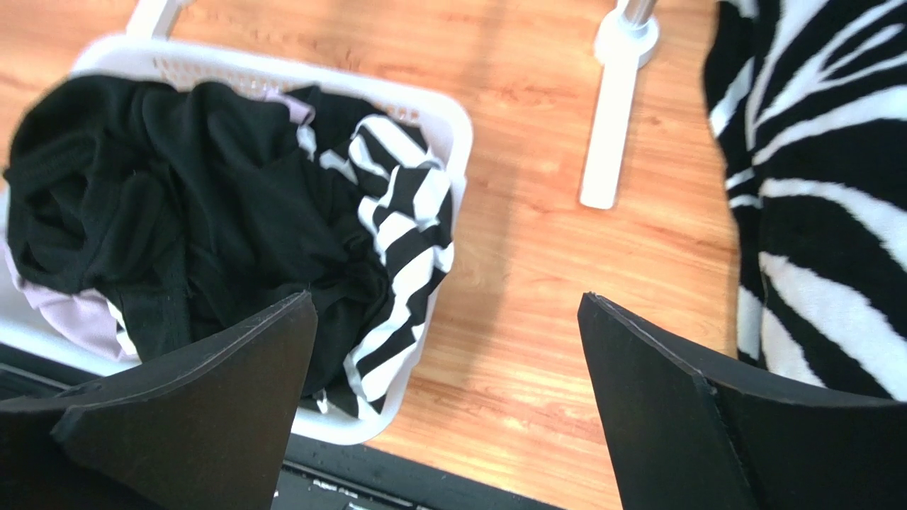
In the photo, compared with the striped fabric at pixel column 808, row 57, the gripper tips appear lower.
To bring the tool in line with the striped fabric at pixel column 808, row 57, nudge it right.
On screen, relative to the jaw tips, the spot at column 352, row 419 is lower.
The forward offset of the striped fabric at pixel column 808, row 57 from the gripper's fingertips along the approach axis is 260 mm.
